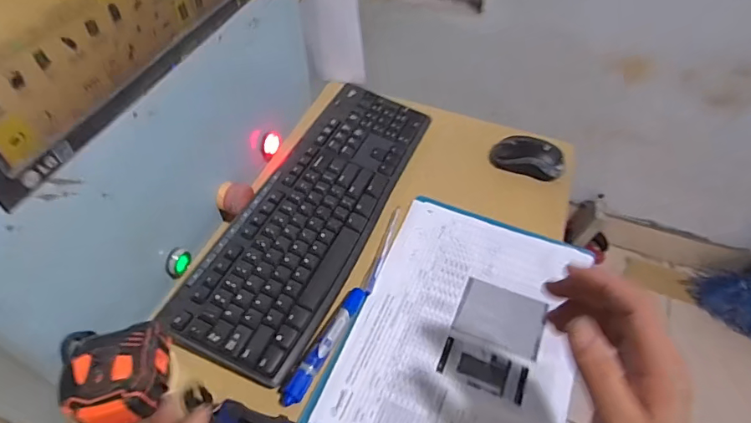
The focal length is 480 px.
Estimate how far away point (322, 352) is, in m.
0.473
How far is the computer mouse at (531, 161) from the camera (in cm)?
65.7
